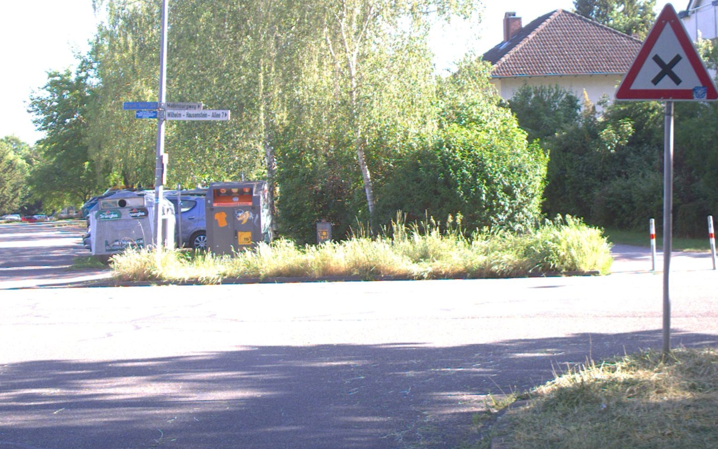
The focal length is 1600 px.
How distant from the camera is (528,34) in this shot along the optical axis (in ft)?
254

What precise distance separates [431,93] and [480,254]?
5.67 meters

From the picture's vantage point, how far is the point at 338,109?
35.1m

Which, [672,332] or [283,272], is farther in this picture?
[283,272]

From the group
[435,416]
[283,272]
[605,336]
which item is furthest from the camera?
[283,272]

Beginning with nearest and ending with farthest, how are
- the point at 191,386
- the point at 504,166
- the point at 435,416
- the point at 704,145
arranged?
the point at 435,416 < the point at 191,386 < the point at 504,166 < the point at 704,145

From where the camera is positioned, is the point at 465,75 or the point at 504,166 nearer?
the point at 504,166

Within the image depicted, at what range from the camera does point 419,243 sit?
103 feet

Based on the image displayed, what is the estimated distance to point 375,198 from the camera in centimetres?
3620

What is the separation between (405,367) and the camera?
14199 mm

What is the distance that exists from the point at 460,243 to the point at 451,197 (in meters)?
3.74

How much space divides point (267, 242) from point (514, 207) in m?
5.31

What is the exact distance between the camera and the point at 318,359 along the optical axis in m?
15.0

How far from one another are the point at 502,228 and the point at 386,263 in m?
2.53

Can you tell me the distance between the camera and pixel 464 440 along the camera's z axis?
10.2 meters

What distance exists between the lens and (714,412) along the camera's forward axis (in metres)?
9.87

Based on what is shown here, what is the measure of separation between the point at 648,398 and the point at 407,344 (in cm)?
565

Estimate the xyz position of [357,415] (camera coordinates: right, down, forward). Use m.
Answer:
(-0.01, 1.34, 11.35)

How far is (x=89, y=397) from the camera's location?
41.6 feet

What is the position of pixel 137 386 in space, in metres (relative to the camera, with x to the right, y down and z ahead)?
(-1.83, 1.33, 13.22)

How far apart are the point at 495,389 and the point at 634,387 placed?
7.06 ft

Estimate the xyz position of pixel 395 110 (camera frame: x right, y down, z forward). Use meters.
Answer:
(0.77, -2.39, 34.01)

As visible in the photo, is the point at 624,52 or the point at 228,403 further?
the point at 624,52
